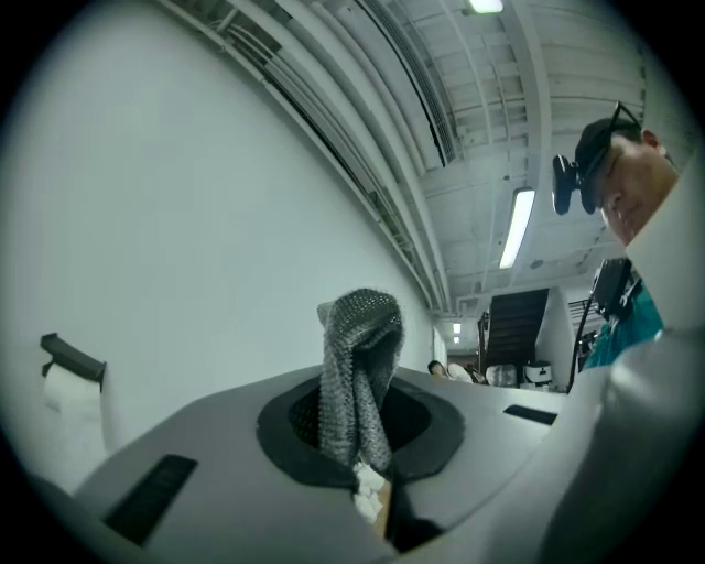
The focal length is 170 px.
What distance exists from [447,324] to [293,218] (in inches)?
163.66

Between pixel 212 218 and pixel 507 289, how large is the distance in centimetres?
373.7

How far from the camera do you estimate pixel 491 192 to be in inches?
45.96

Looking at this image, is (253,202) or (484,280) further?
(484,280)

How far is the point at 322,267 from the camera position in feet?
2.84

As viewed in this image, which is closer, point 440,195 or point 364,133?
point 364,133

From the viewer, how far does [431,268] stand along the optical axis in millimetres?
2016

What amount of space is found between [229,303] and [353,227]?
93.9 centimetres

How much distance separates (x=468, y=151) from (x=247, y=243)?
1.62m

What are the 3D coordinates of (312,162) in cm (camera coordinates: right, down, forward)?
(-25.3, -73.6, 89.7)

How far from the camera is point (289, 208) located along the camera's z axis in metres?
0.72

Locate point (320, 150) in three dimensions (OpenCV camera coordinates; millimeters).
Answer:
(-229, -909, 978)

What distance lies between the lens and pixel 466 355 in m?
4.36

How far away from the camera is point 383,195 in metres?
1.25

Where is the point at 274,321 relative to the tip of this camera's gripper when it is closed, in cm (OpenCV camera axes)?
(-31.4, 11.1, 49.5)

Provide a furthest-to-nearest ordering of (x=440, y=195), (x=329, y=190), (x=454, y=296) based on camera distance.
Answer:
(x=454, y=296)
(x=440, y=195)
(x=329, y=190)

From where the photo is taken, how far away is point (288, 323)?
2.131 ft

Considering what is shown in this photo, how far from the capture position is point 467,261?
6.787 ft

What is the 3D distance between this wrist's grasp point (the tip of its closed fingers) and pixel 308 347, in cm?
69.3

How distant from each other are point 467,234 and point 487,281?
48.76 inches

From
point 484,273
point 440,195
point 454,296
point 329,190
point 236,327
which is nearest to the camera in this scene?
point 236,327

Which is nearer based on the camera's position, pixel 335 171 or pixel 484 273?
pixel 335 171

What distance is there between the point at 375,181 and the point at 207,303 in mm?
1250

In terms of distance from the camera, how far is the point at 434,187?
132.3cm

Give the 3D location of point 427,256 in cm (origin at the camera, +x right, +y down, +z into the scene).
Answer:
(93.8, -29.2, 194.9)

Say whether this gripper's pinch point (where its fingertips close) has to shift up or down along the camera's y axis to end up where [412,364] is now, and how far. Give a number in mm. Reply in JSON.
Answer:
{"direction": "down", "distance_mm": 1029}

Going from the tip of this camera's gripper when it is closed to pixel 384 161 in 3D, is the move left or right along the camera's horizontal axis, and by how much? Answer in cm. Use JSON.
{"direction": "right", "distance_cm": 20.3}
